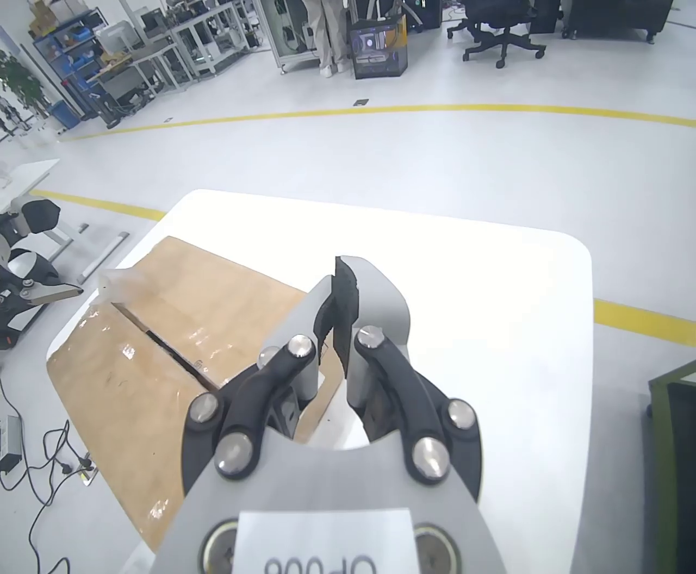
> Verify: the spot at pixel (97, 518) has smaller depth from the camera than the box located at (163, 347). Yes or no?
no
